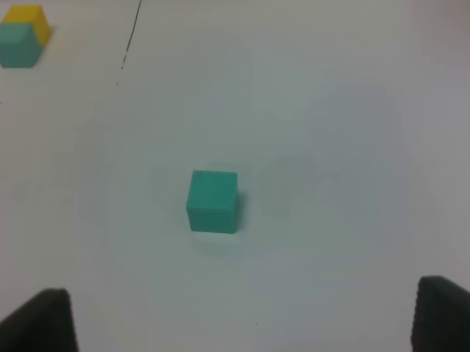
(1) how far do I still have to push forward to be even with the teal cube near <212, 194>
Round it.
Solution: 0.21 metres
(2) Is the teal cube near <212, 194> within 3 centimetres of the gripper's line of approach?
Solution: no
